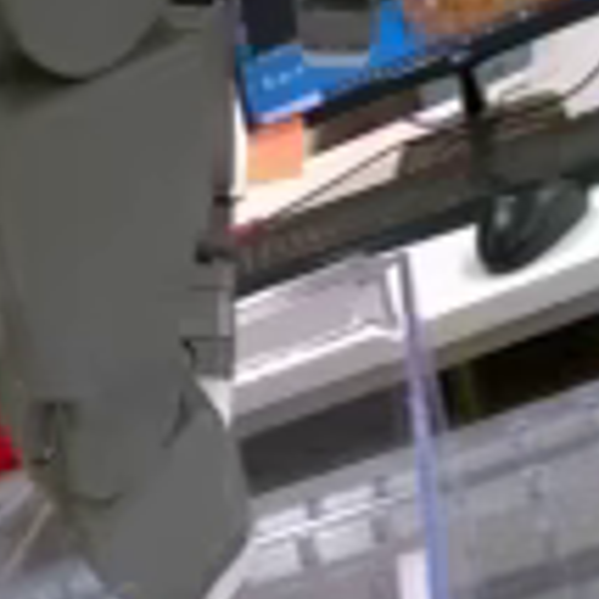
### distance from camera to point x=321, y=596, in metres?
0.238

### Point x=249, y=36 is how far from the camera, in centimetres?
94.8

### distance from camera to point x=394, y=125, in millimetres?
1251

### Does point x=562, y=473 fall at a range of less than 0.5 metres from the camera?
Yes.

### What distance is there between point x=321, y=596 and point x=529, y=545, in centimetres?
6.2

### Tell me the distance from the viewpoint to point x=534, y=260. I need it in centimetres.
57.3

